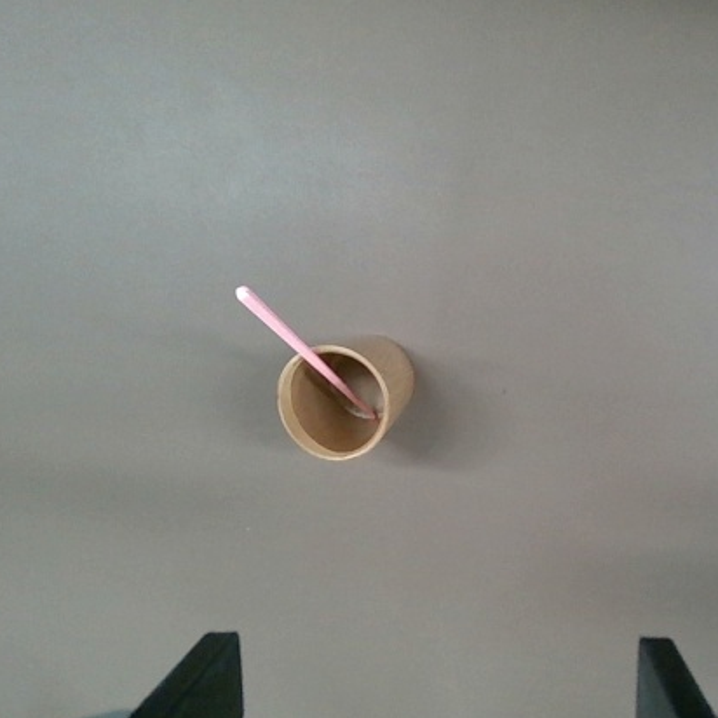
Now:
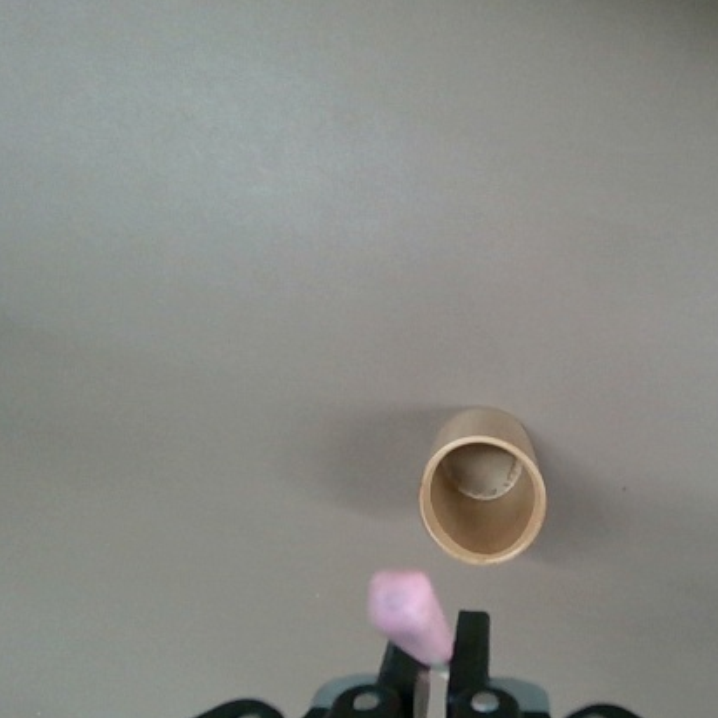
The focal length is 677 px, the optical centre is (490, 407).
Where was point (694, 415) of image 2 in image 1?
[555, 313]
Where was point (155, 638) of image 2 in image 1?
[115, 586]
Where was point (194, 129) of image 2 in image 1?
[65, 126]
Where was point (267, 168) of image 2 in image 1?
[134, 150]
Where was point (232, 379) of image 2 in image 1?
[139, 344]
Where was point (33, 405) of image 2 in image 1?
out of view
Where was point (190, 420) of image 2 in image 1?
[110, 387]
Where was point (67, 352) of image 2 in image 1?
out of view
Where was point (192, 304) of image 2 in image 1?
[92, 282]
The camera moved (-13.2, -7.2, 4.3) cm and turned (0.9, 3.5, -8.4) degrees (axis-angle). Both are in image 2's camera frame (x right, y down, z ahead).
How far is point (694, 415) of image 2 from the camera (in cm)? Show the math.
Same point in image 1: (555, 313)
Lens distortion: small
Without the rotation = (555, 313) rotated by (-0.9, -3.5, 8.4) degrees = (526, 332)
Parallax in x = 526 − 694 = -168 px
Pixels from centre = 526 − 490 = 36 px
Depth = (focal length × move right − pixels from centre × move ahead) ÷ parallax = (677 × (-13.2) − 36 × 4.3) ÷ (-168) = (-8936.4 − 154.8) ÷ (-168) = -9091.2 ÷ (-168) = 54.1 cm
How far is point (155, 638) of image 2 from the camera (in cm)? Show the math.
Same point in image 1: (115, 586)
Lens distortion: small
Without the rotation = (115, 586) rotated by (-0.9, -3.5, 8.4) degrees = (33, 542)
Parallax in x = 33 − 155 = -122 px
Pixels from centre = 33 − 490 = -457 px
Depth = (focal length × move right − pixels from centre × move ahead) ÷ parallax = (677 × (-13.2) − (-457) × 4.3) ÷ (-122) = (-8936.4 − (-1965.1)) ÷ (-122) = -6971.3 ÷ (-122) = 57.1 cm
